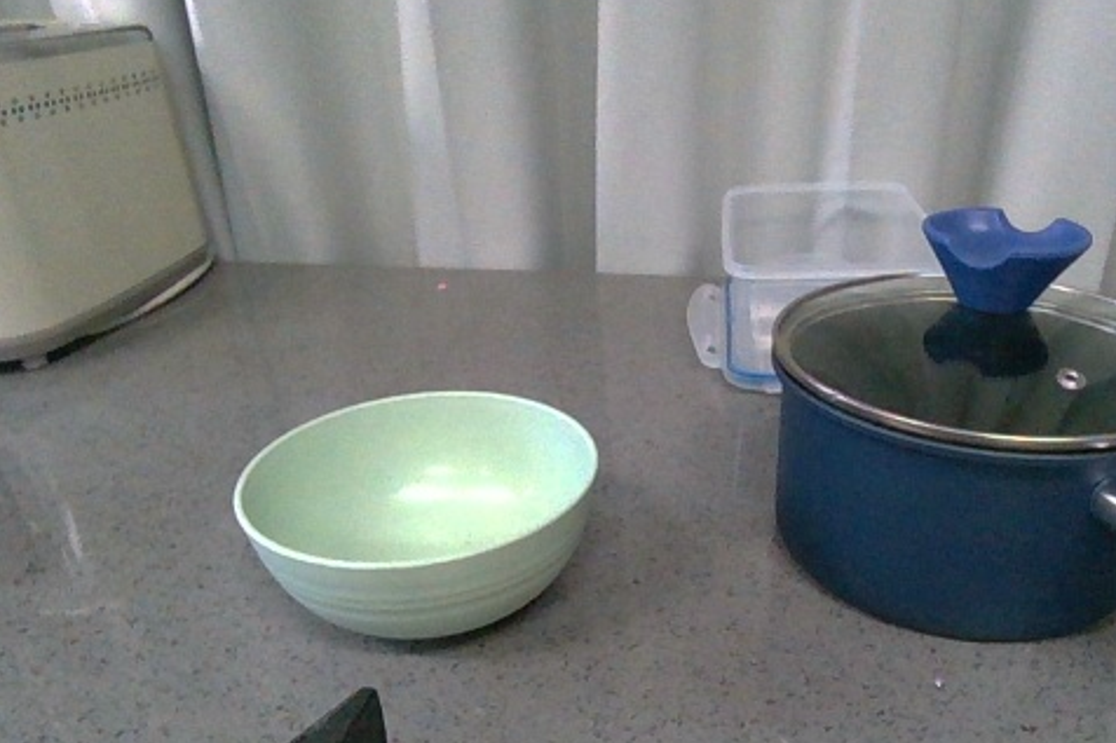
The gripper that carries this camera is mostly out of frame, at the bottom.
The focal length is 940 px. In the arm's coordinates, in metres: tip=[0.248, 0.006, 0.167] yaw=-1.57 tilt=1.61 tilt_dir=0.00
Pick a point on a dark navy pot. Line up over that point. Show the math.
Dark navy pot: pixel (992, 476)
Spot straight below the gripper: below the picture
Offset right in the picture ≈ 0.094 m
Offset up in the picture ≈ 0.198 m
Picture right, in the arm's axes = (cos(yaw), sin(yaw)) = (cos(-1.57), sin(-1.57)) = (0.001, -1.000)
Picture up, in the arm's axes = (-sin(yaw), cos(yaw)) = (1.000, 0.001)
Move = offset right × picture right + offset up × picture up = 0.094 × (0.001, -1.000) + 0.198 × (1.000, 0.001) = (0.198, -0.094) m
New position = tip + move = (0.248, 0.006) + (0.198, -0.094) = (0.446, -0.088) m
Distance to move = √(0.198² + (-0.094)²) = 0.219 m
Lined up to begin with (within 0.02 m)? 0.219 ≥ 0.02, so no
